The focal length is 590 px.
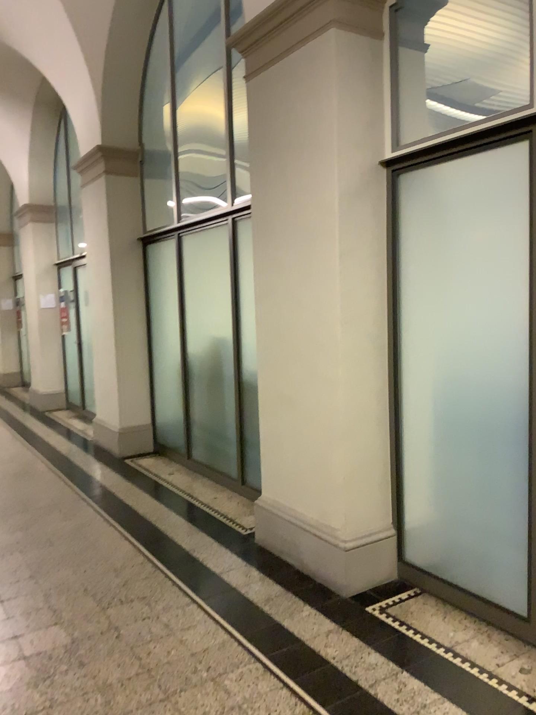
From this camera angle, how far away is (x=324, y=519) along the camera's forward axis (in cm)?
318

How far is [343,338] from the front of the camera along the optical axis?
300cm

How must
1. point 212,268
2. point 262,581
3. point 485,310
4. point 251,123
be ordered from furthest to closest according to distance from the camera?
point 212,268 > point 251,123 > point 262,581 > point 485,310

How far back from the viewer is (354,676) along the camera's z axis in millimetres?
2350

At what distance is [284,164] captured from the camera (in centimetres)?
325

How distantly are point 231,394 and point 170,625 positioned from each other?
211cm

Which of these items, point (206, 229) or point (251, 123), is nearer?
point (251, 123)

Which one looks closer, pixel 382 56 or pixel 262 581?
pixel 382 56

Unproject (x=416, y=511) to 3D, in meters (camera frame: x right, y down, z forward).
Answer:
(0.77, 0.83, 3.06)

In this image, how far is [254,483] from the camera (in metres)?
4.55

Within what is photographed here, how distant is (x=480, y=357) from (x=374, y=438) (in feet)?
2.34

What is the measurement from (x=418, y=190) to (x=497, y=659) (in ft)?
6.97

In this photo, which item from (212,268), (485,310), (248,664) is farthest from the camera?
(212,268)

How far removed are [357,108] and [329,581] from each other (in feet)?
7.88

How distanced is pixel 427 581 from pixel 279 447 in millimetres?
1061

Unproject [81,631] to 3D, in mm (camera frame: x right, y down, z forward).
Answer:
(-851, 1289, 2721)

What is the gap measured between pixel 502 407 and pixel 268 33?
7.84 ft

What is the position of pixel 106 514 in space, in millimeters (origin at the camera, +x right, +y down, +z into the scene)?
(-1160, 1185, 4289)

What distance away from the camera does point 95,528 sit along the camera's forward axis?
13.2 feet

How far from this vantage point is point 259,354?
3.59m

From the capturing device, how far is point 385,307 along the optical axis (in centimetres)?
311

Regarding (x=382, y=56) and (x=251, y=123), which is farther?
(x=251, y=123)

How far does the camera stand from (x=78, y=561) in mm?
3492
